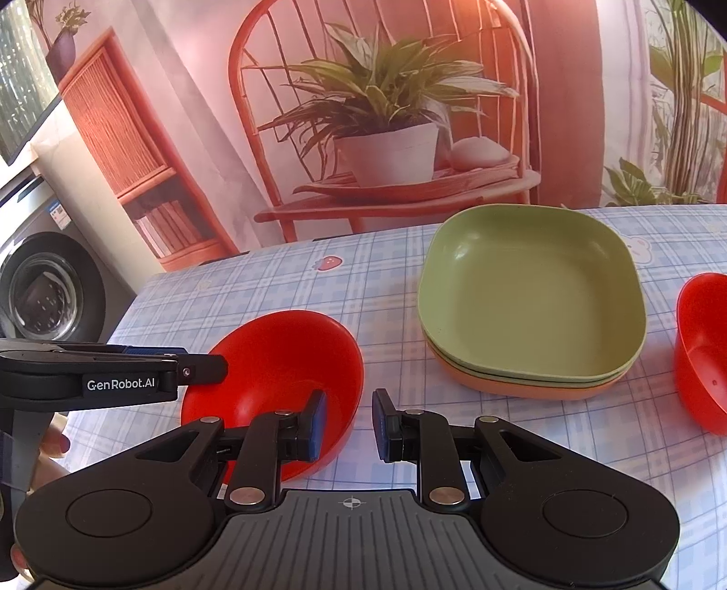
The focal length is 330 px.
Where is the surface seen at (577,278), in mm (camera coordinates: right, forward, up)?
(167, 205, 28)

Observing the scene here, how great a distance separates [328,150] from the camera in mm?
442

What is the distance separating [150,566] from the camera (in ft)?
0.111

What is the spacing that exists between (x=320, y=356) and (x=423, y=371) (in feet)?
0.224

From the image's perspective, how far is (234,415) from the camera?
21.6 centimetres

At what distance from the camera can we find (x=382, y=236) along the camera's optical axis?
351 mm

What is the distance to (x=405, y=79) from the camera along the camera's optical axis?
34.3 centimetres

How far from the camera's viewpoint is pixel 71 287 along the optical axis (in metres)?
0.964

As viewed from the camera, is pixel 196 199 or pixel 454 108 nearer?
pixel 454 108

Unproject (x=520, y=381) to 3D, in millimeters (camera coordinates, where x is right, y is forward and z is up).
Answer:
(88, 155, -33)

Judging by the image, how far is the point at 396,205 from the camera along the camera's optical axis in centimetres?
48.7

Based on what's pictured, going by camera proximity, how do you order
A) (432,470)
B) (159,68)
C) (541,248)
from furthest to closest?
(159,68)
(541,248)
(432,470)

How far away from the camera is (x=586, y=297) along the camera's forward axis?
0.638 feet

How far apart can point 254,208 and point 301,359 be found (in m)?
0.407

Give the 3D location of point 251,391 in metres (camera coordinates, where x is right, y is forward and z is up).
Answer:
(-0.067, 0.228, -0.053)

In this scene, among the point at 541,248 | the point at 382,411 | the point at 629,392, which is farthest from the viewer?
the point at 541,248

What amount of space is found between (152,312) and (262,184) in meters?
0.266

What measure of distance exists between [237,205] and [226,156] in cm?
9.4

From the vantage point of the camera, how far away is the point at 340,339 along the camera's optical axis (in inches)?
7.47

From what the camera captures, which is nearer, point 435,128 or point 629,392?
point 629,392

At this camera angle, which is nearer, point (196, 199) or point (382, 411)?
point (382, 411)

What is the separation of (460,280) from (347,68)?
314 millimetres

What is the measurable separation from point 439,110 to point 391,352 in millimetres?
332
